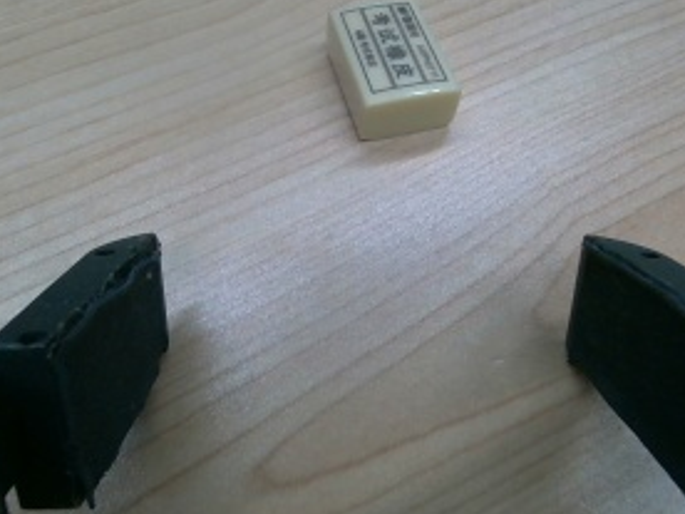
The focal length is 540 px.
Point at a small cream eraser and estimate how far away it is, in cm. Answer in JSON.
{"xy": [400, 90], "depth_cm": 11.8}
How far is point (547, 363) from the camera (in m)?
0.102
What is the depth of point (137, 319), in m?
0.079
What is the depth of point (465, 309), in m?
0.107
